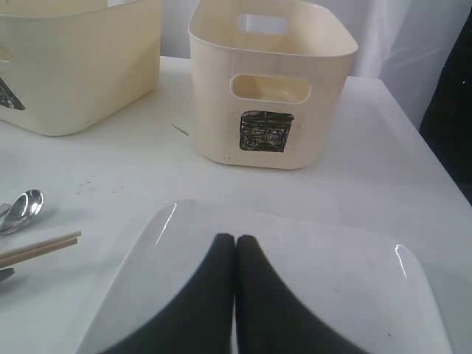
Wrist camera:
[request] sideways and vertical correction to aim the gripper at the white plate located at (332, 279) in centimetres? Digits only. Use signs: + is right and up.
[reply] [8.8, -13.6]
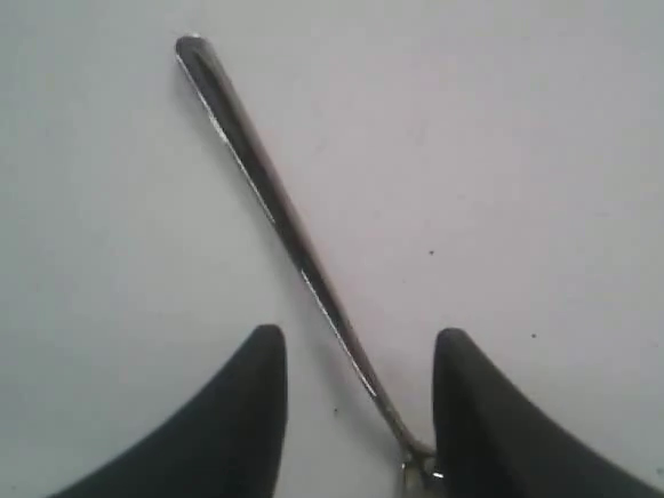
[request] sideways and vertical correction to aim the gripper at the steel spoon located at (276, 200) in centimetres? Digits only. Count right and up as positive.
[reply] [-2.7, 2.3]
